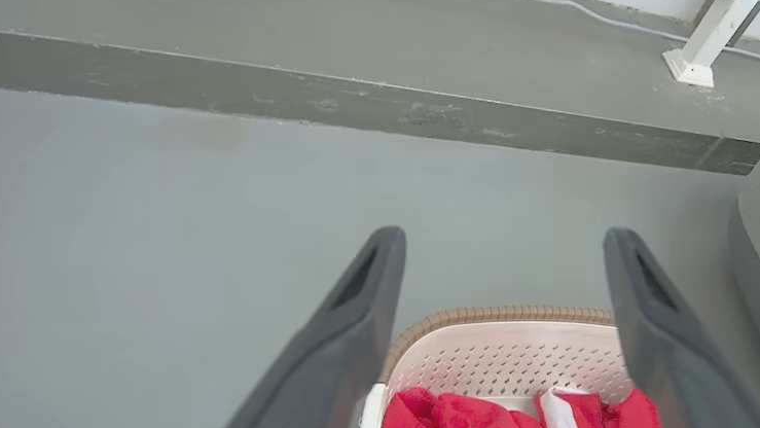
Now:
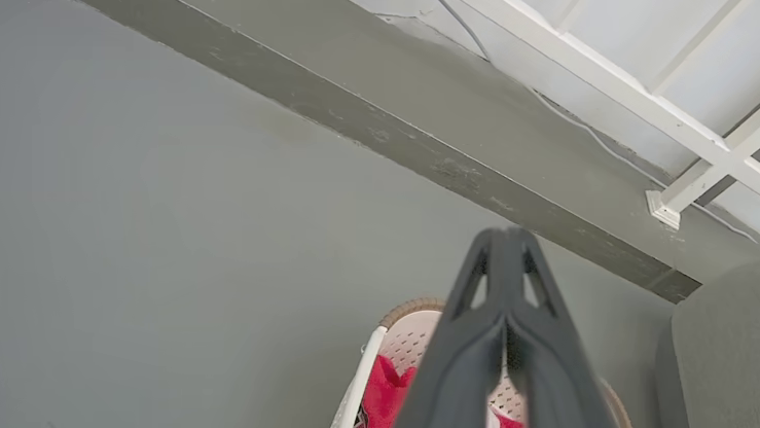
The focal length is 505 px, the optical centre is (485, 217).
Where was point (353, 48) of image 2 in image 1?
[257, 9]
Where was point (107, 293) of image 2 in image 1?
[63, 427]
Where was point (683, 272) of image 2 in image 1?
[736, 137]
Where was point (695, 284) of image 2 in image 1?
[758, 147]
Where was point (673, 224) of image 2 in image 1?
[706, 83]
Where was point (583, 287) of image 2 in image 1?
[625, 196]
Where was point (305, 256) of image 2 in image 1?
[285, 287]
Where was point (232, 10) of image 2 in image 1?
[91, 19]
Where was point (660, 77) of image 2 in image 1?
out of view
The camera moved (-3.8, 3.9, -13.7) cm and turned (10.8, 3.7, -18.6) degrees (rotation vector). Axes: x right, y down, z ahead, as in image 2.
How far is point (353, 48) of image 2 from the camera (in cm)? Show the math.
Same point in image 1: (257, 9)
Lens distortion: small
Corrected for the turn = (257, 9) rotated by (-10.8, -3.7, 18.6) degrees = (296, 45)
Parallax in x = 296 - 353 = -57 px
Pixels from centre = 296 - 485 = -189 px
Depth = (focal length * move right - pixels from centre * move ahead) / parallax = (505 * (-3.8) - (-189) * (-13.7)) / (-57) = (-1919 - 2589.3) / (-57) = -4508.3 / (-57) = 79.1 cm
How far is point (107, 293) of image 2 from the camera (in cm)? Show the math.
Same point in image 1: (63, 427)
Lens distortion: too large to triangulate
Estimated depth ≈ 46.0 cm
